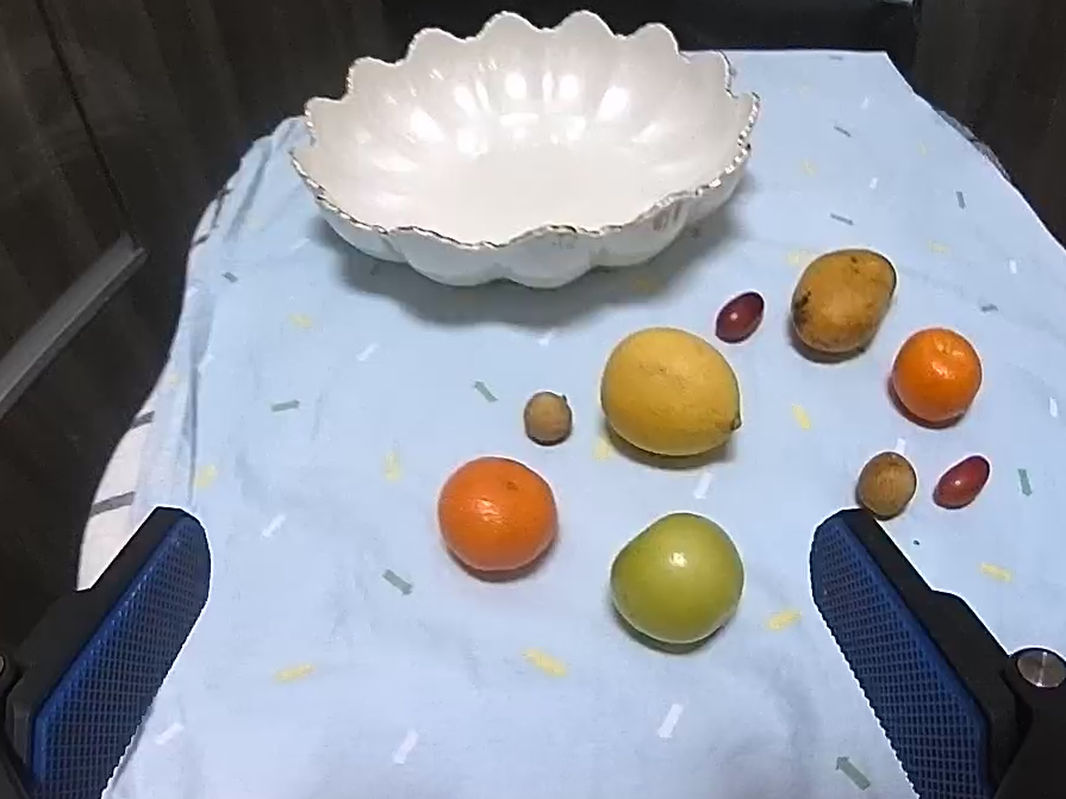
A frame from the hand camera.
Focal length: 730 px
Trading the positions of the lemon and the mango, which of them, the mango or the lemon, moves to the left?
the mango

If you stood in front of the camera looking at it, would the mango be on your left?
yes

